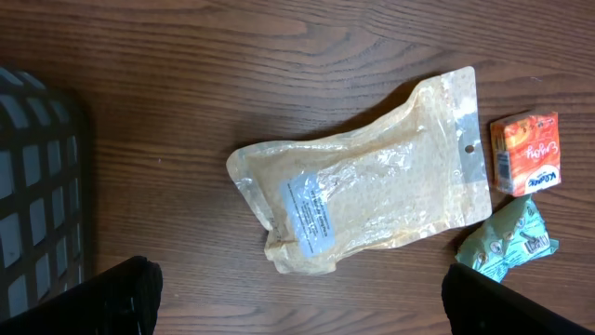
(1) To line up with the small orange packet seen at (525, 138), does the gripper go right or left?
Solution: right
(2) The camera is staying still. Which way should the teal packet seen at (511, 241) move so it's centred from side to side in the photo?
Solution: left
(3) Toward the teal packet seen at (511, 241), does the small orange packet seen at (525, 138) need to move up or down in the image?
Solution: down
